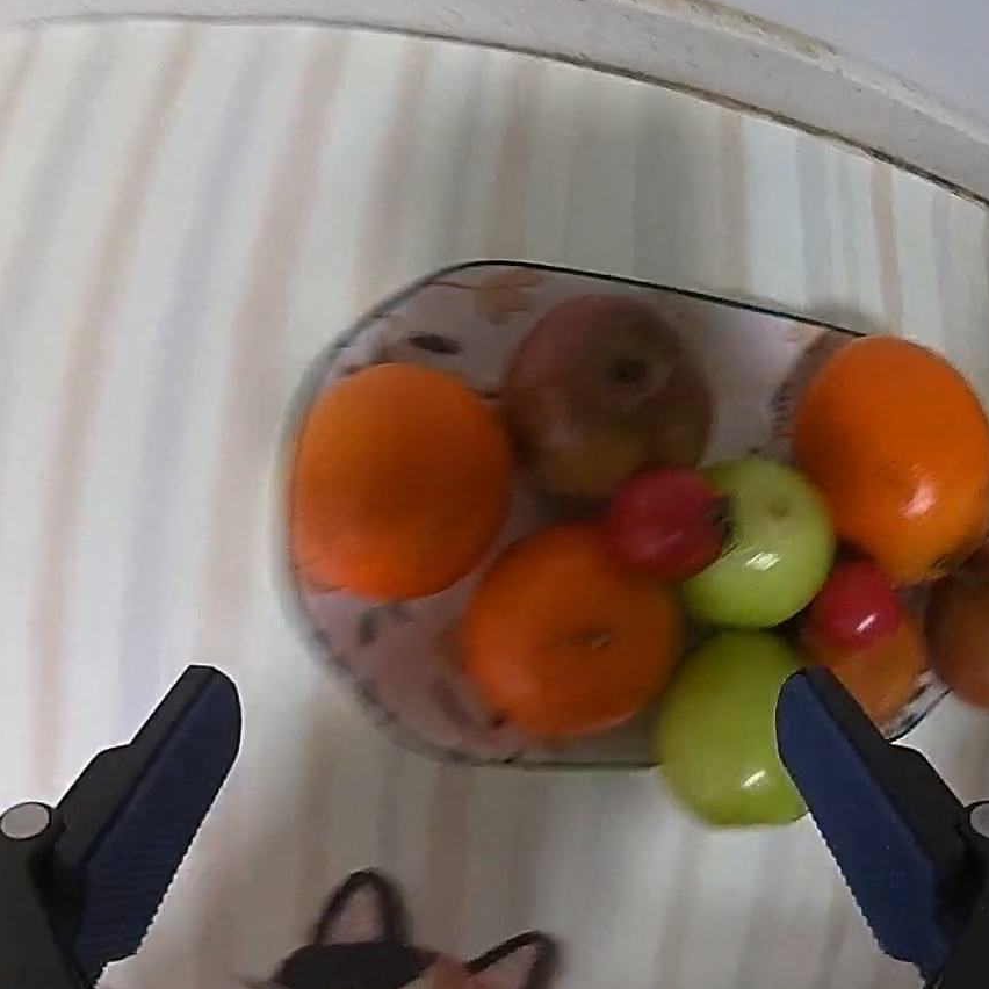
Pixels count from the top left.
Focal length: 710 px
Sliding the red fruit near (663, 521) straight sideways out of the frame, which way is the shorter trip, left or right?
right
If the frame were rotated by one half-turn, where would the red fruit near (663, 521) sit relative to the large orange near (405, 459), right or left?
left
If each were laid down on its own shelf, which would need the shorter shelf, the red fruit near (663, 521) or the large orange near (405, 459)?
the red fruit
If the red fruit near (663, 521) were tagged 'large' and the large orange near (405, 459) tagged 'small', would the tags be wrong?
yes
